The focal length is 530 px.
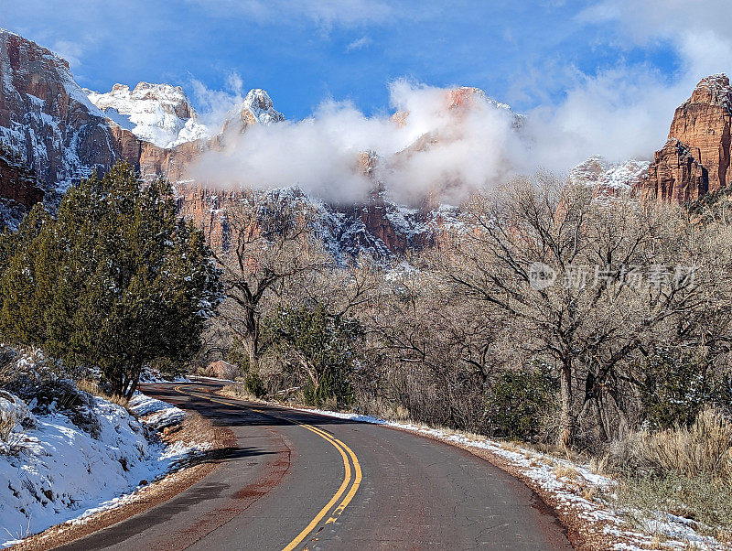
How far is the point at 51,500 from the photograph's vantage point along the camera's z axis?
8492 mm

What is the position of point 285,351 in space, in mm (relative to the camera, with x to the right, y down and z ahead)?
(-4225, 4032, 27906)

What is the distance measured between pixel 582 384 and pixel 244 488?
13694mm

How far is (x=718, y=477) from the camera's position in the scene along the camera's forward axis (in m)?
9.20

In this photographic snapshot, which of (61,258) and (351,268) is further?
(351,268)

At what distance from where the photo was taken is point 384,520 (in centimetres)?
724

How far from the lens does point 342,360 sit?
2608cm

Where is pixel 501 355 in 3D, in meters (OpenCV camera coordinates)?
(4.48, 2.64, 17.42)

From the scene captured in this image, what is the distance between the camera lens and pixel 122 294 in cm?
1723

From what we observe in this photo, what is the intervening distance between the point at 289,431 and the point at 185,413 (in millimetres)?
6198

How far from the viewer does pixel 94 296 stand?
645 inches

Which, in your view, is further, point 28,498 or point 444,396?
point 444,396

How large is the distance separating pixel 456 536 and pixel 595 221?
13725mm

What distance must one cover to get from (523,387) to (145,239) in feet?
47.5

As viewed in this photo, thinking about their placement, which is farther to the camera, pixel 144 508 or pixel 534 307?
pixel 534 307

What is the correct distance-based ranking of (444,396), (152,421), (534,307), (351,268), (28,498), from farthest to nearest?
(351,268) → (444,396) → (152,421) → (534,307) → (28,498)

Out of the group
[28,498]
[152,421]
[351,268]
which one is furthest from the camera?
[351,268]

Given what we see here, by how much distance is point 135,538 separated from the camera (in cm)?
667

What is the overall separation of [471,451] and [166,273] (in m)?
11.3

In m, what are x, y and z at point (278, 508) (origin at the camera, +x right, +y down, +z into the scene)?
(-1.31, 3.48, 7.90)

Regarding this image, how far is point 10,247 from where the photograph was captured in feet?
87.3

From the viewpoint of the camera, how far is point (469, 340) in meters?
22.7

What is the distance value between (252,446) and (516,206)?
11.4m
